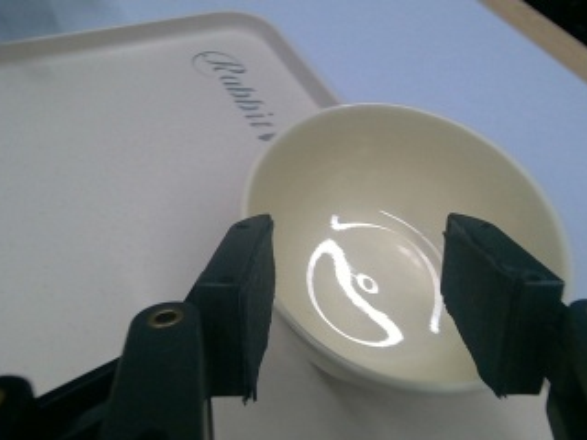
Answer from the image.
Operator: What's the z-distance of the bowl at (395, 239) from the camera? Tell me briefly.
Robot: The estimated depth of the bowl at (395, 239) from the camera is 8.1 inches.
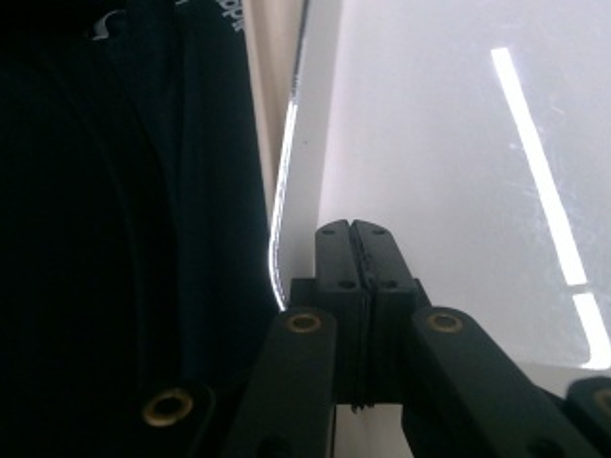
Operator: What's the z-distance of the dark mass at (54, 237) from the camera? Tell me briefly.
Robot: The estimated depth of the dark mass at (54, 237) from the camera is 6.7 inches.
